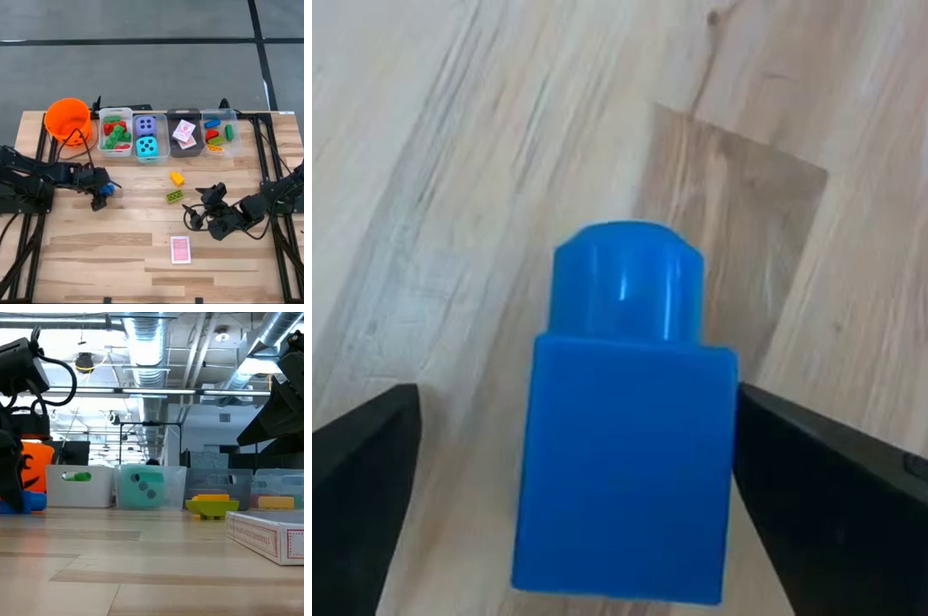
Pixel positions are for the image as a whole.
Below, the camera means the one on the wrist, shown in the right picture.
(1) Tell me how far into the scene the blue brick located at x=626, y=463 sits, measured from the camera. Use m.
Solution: Roughly 0.083m.
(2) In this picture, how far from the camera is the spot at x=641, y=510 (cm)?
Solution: Roughly 8.3cm.
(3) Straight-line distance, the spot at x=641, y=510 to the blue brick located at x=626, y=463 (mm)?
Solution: Roughly 7mm.
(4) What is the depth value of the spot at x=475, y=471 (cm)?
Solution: Roughly 10.9cm.
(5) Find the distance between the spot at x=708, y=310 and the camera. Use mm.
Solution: Roughly 121mm.
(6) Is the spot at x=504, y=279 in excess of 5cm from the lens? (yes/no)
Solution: Yes.
